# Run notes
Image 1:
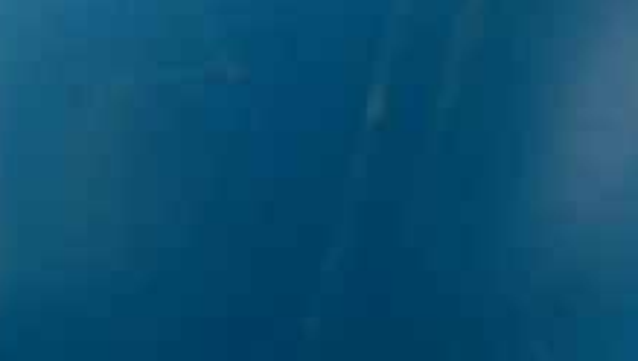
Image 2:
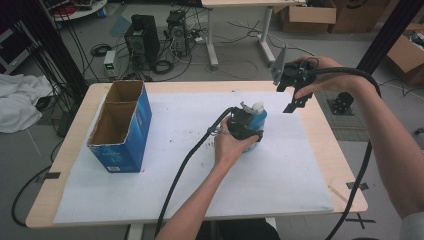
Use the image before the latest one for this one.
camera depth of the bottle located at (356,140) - 2.1 inches
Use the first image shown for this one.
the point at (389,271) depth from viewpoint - 2.2 inches
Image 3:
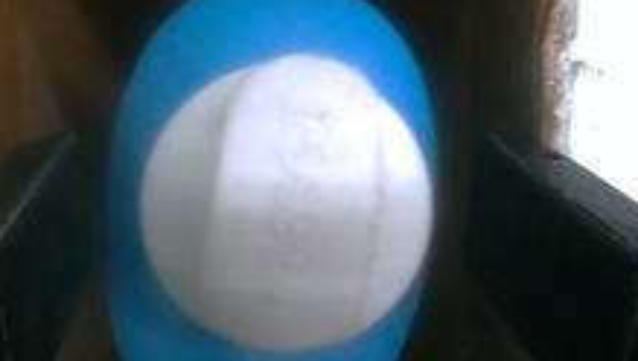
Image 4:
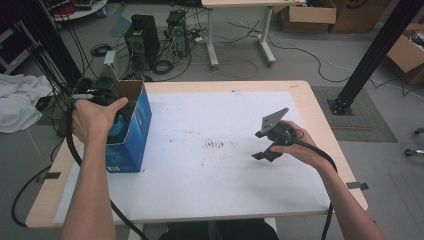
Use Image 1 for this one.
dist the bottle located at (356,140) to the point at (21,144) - 1.3 inches
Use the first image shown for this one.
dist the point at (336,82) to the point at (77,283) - 1.2 inches
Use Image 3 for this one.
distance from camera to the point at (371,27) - 3.4 inches
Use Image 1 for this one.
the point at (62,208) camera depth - 2.3 inches
